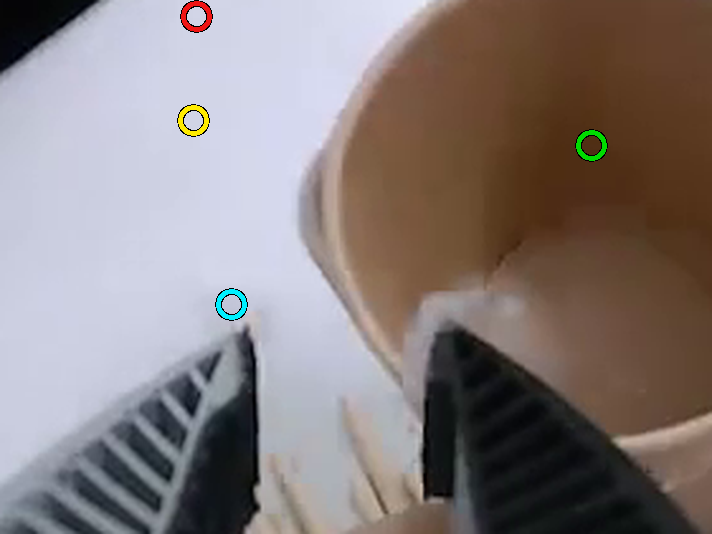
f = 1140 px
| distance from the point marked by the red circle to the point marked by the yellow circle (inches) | 1.9 |
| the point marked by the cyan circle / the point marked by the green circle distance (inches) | 7.3 |
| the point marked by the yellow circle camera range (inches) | 16.5 |
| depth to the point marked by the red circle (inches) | 17.3 |
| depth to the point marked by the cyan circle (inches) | 15.1 |
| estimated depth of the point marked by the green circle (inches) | 8.7 |
